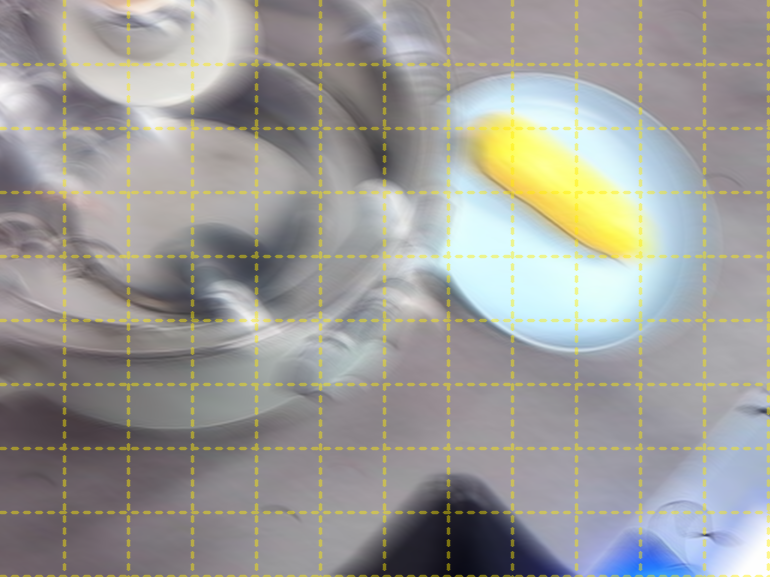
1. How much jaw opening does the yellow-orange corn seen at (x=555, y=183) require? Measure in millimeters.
That'd be about 44 millimeters.
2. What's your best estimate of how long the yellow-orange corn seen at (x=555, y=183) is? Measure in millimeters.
It's about 134 millimeters long.
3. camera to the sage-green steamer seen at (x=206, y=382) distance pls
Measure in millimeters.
Roughly 275 millimeters from the viewpoint.
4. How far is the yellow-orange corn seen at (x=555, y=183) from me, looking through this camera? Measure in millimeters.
About 431 millimeters from the camera.
